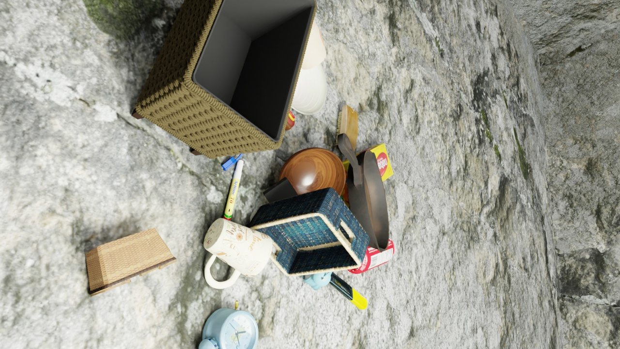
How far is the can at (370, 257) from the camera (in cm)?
106.1
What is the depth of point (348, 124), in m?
1.103
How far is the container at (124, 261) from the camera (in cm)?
63.6
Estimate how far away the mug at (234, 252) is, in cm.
77.3
